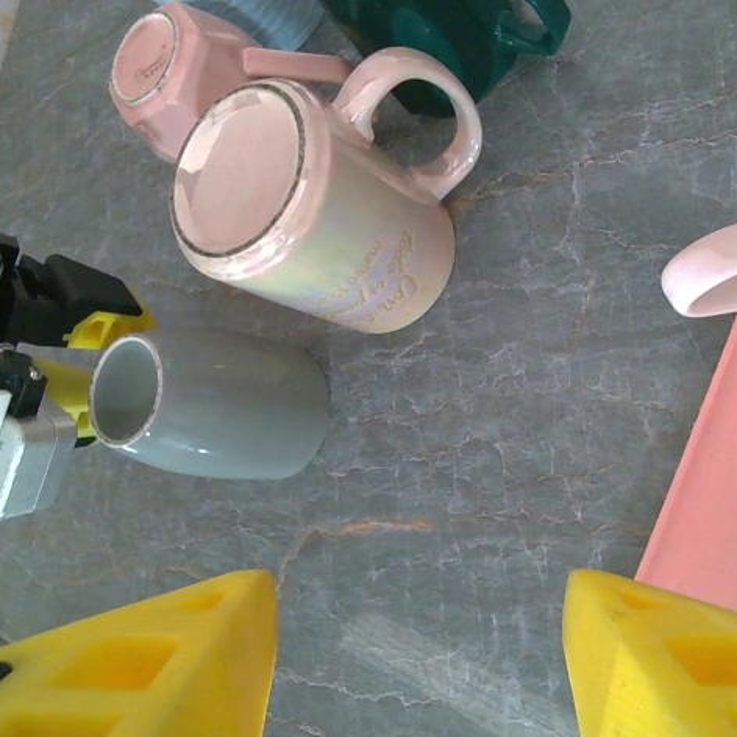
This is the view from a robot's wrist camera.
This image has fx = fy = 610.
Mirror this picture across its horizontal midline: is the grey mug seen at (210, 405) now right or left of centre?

left

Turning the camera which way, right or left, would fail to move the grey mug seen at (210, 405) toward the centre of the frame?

right

